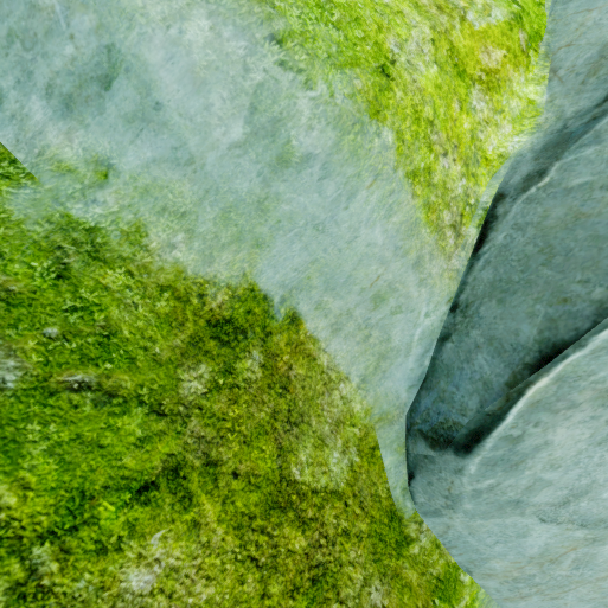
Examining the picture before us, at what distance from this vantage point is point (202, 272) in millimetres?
1193

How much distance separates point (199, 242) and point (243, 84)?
1.52 ft

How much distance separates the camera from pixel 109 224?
3.51 feet

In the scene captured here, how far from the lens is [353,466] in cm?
149

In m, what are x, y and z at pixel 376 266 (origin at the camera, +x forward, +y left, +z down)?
(1.34, -0.26, -0.14)

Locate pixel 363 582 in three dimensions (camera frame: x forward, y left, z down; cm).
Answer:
(134, -20, 92)

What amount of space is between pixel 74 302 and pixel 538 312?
4.52ft

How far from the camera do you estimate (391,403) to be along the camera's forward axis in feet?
5.22

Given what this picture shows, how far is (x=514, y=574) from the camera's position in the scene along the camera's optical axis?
152 centimetres

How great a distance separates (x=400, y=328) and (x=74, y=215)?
3.77ft

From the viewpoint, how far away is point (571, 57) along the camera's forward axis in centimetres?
175

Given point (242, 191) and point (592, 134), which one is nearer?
point (242, 191)

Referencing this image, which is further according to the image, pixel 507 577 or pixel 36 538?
pixel 507 577

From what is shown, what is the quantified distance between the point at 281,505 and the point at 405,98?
136 cm

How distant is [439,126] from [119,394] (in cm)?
135

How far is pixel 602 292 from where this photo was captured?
110 centimetres

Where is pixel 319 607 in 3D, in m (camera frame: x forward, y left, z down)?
(1.22, -0.05, 0.91)

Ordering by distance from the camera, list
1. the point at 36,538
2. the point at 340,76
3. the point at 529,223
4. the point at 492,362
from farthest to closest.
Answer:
the point at 529,223 > the point at 492,362 > the point at 340,76 > the point at 36,538

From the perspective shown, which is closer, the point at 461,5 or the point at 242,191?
the point at 242,191

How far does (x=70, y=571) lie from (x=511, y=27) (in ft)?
8.29

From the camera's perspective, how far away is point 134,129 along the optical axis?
3.34 ft

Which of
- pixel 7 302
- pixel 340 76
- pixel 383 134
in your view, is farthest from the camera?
pixel 383 134

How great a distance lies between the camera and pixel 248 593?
1110 millimetres
